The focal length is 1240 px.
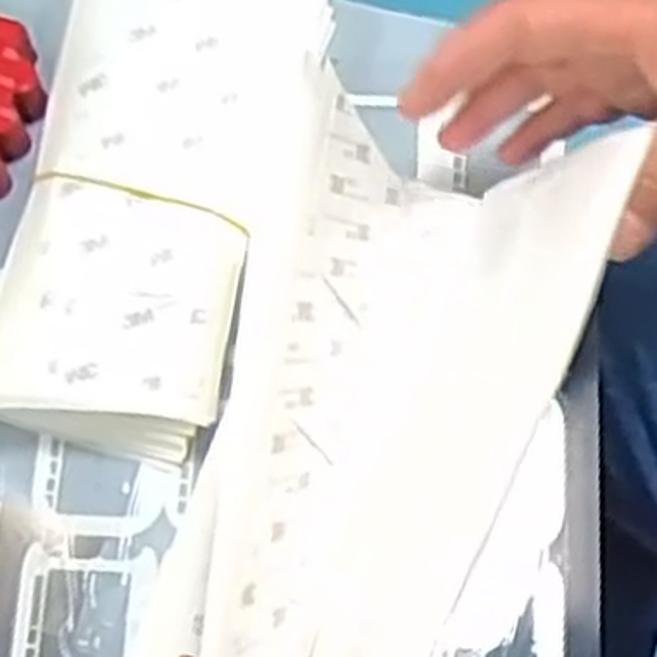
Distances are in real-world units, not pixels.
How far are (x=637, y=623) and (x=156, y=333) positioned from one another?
48.0cm

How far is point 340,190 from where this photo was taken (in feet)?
1.398

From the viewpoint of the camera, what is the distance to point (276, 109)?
19.86 inches

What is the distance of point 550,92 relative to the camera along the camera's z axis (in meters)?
0.472

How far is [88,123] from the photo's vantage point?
51.0 centimetres

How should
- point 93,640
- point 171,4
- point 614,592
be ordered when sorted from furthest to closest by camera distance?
point 614,592
point 171,4
point 93,640

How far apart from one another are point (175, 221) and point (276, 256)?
0.312ft

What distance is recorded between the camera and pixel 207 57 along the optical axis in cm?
51.7

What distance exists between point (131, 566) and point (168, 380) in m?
0.075

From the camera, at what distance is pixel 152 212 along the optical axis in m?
0.491

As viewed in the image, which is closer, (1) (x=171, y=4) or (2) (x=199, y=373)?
(2) (x=199, y=373)

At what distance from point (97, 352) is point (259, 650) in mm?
151

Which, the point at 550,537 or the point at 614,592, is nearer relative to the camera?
the point at 550,537

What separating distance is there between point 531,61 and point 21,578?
0.271m

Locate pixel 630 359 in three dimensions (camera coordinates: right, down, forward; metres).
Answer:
(0.138, 0.014, 0.562)

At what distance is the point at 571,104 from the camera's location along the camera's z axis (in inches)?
18.61

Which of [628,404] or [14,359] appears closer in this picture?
[14,359]

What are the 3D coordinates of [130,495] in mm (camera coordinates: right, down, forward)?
(-78, 66, 490)

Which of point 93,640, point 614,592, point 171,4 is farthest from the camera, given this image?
point 614,592

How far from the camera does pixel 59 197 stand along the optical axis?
0.497 m

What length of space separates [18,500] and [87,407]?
55mm

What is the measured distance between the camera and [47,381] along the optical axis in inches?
18.32

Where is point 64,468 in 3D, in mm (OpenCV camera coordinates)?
(-104, 55, 492)
